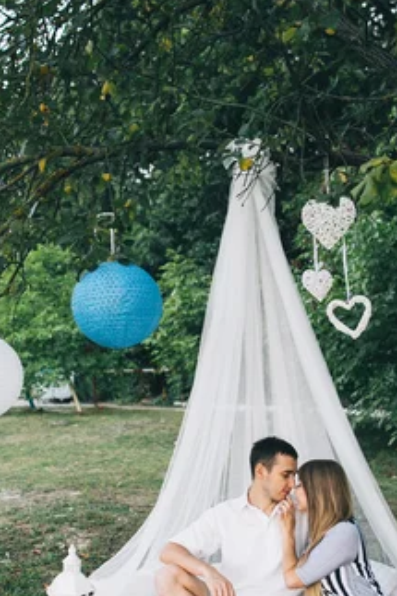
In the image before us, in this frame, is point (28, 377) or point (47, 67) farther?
point (28, 377)

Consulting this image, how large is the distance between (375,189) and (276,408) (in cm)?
172

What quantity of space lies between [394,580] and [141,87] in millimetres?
2329

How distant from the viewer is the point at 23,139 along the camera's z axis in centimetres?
379

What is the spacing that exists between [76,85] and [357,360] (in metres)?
4.17

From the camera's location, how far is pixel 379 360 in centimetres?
755

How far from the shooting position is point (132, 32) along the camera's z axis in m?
4.36

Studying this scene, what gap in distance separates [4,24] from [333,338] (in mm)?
4717

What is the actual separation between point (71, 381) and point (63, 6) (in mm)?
10010

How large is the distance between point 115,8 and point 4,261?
3.94ft

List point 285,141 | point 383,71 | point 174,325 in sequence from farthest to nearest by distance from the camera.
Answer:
point 174,325 > point 285,141 > point 383,71

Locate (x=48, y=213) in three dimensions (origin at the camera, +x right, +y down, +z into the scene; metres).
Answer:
(-0.64, -0.36, 4.01)

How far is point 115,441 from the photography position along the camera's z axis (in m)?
10.3

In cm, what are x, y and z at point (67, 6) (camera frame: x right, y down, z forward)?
(-47, -105, 350)

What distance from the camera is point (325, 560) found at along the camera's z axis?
3.04 meters

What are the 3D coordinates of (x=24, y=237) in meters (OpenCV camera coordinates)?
(-0.67, -0.23, 3.64)

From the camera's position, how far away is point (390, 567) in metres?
3.76

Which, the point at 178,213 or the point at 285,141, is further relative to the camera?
the point at 178,213

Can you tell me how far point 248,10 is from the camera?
3815 mm

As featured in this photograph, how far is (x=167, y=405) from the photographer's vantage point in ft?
48.1

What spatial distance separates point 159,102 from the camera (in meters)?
3.82

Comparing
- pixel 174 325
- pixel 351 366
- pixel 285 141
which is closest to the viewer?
pixel 285 141

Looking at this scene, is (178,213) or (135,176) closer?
(135,176)
